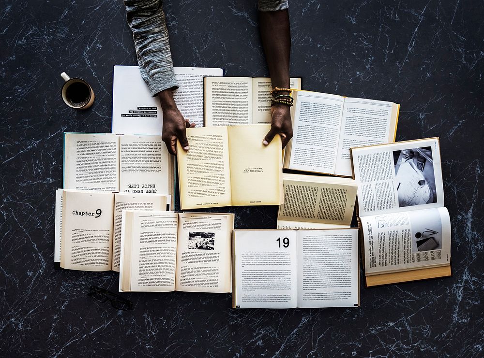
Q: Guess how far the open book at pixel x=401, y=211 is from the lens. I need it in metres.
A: 1.22 m
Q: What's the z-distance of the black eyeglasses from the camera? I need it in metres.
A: 1.23 m
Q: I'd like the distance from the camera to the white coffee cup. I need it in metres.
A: 1.22 m
